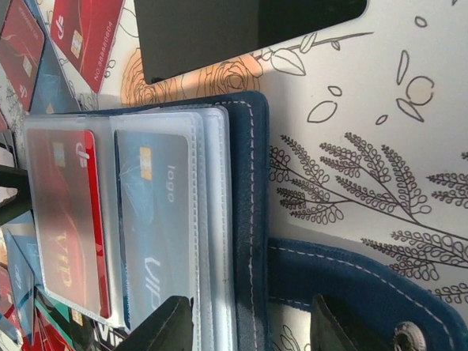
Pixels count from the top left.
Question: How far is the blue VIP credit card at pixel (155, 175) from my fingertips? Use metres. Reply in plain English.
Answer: About 0.053 m straight-line.

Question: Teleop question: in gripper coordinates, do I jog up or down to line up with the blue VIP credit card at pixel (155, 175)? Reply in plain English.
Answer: It's up.

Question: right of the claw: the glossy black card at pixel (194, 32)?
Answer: nope

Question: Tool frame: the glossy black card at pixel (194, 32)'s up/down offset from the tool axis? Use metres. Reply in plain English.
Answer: 0.072 m up in the tool frame.

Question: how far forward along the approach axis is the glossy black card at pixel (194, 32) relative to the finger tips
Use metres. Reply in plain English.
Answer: Roughly 0.049 m.

